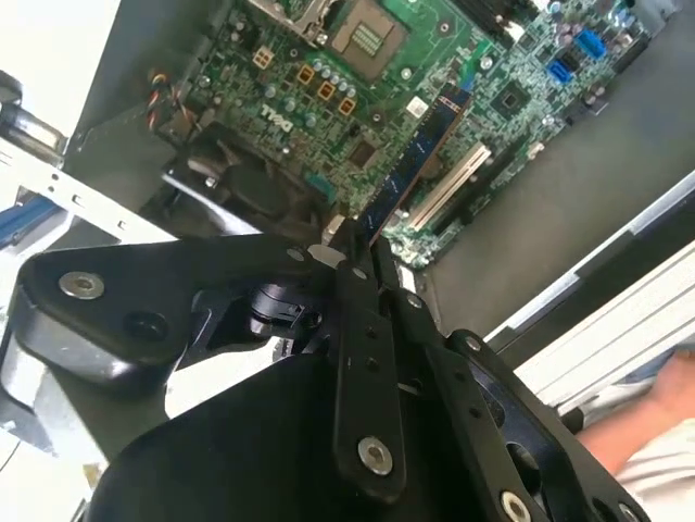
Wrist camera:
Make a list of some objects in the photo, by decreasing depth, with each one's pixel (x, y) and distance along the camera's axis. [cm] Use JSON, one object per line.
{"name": "green computer motherboard", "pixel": [335, 92], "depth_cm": 31.9}
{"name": "black cooling fan", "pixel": [239, 190], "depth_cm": 24.4}

